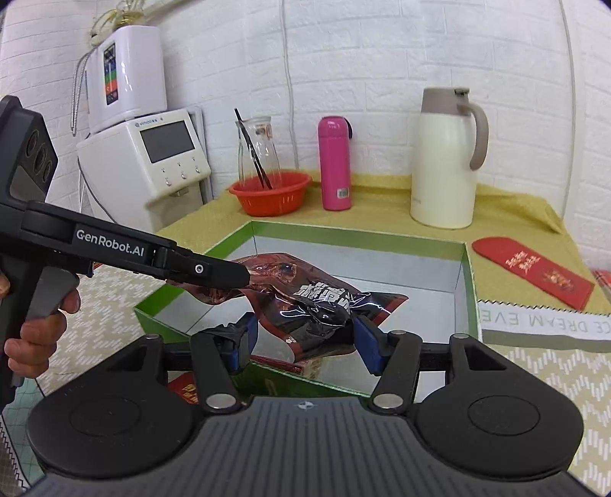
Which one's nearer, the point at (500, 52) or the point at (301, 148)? That's the point at (500, 52).
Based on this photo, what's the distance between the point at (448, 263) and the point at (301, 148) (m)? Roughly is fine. Estimated: 0.49 m.
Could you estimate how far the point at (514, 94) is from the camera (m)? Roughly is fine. I'd estimate 0.41 m.
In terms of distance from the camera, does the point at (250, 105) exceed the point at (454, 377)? Yep
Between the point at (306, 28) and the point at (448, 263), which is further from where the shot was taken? The point at (306, 28) is deeper.
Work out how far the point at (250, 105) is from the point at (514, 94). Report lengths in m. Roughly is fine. 0.64 m
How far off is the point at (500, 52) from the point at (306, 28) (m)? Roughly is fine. Somewhere around 0.44 m.
